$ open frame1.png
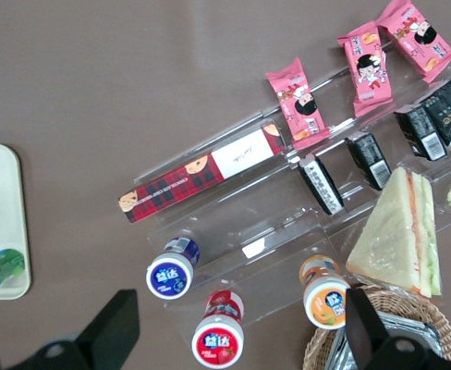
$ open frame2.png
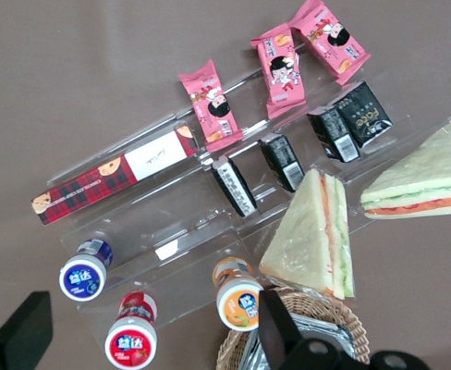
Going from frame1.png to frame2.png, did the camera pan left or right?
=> right
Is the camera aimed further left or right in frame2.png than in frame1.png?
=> right
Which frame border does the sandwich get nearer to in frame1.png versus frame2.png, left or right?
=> right
